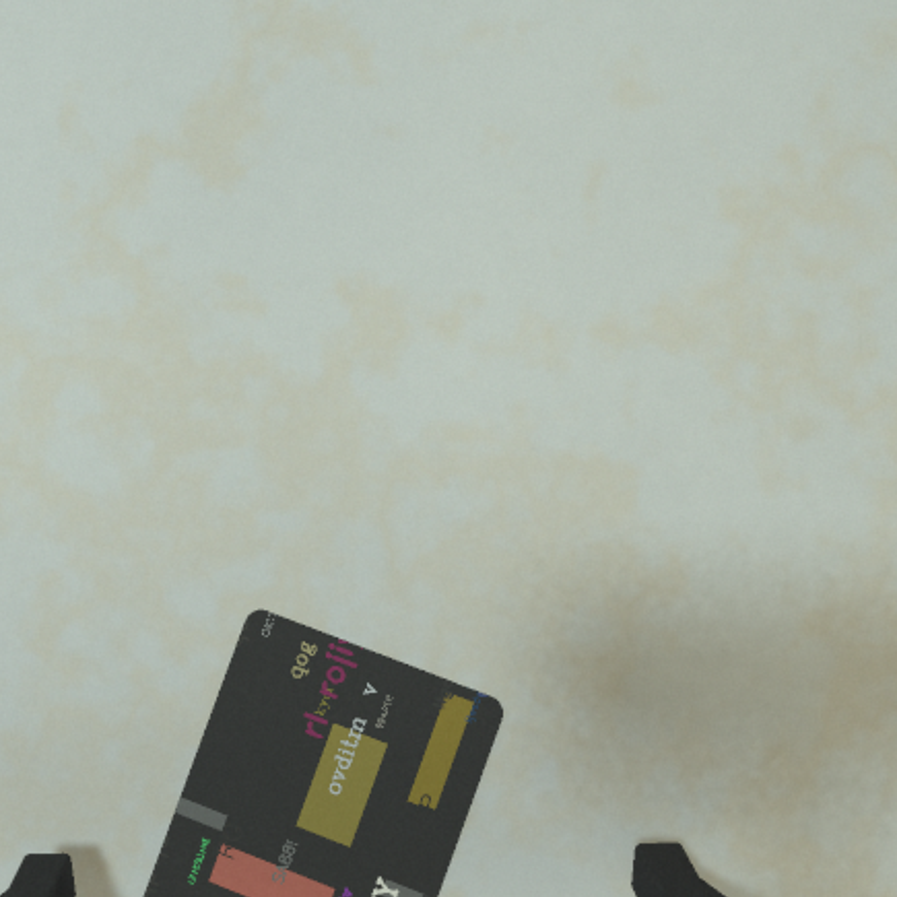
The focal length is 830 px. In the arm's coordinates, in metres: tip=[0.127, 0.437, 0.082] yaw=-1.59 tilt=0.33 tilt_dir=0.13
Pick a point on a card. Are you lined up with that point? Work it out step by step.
Card: at (316, 807)
Where the gripper would land: (353, 858)
Gap right in the image ≈ -0.007 m
Gap up in the image ≈ 0.010 m
Image right, in the arm's axes = (cos(yaw), sin(yaw)) = (cos(-1.59), sin(-1.59)) = (-0.019, -1.000)
Image up, in the arm's axes = (-sin(yaw), cos(yaw)) = (1.000, -0.019)
Move = gap right × image right + gap up × image up = -0.007 × (-0.019, -1.000) + 0.010 × (1.000, -0.019) = (0.010, 0.007) m
New position = tip + move = (0.127, 0.437) + (0.010, 0.007) = (0.137, 0.444) m
Length of the move = √(0.010² + 0.007²) = 0.012 m
Lined up (within 0.02 m)? 0.012 < 0.02, so yes
